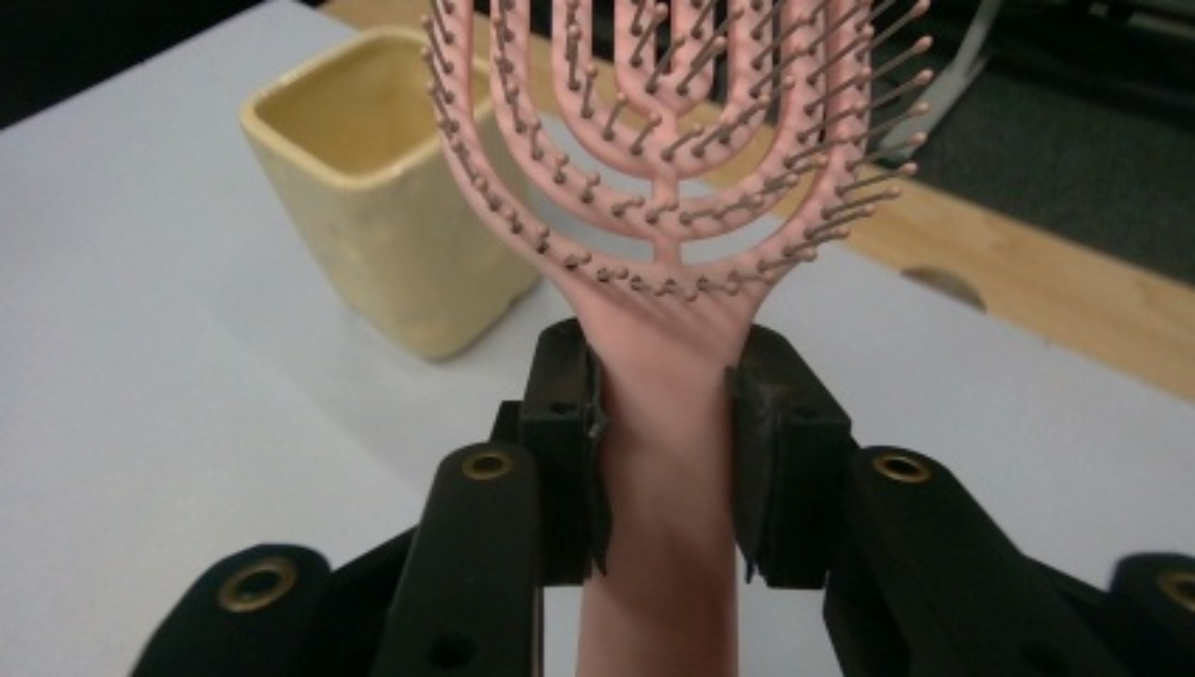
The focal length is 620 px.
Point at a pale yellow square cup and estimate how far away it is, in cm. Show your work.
Position in the image: (336, 122)
Edge pixels: (319, 56), (464, 346)
Size in the image = √((464 − 319)² + (346 − 56)²) = 324 px
True size ≈ 13.2 cm
Depth = focal length × true size / size in the image = 620 × 13.2 / 324 = 25.3 cm
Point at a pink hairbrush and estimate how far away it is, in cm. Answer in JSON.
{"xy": [666, 308], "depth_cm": 7.5}
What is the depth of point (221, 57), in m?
0.46
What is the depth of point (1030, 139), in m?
1.32
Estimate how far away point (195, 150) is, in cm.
39.2
